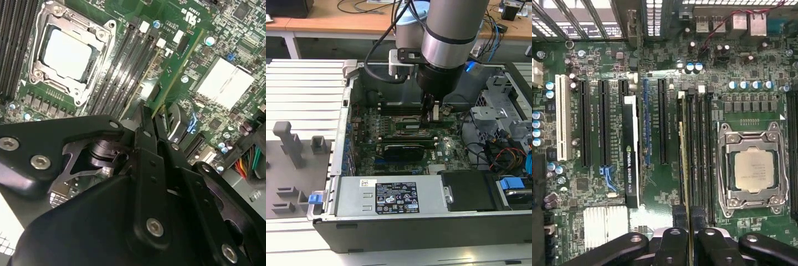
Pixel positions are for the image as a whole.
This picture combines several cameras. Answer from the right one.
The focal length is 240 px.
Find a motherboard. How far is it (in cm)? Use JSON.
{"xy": [601, 218], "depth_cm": 24.1}
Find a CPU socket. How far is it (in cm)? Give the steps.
Pixel: (752, 168)
Edges: (749, 131), (754, 207)
Size in the image = √((754 − 749)² + (207 − 131)²) = 76 px
True size ≈ 8.3 cm
Distance = focal length × true size ÷ size in the image = 240 × 8.3 ÷ 76 = 26.2 cm
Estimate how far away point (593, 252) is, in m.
0.094
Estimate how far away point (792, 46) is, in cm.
27.0
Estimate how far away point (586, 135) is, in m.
0.247
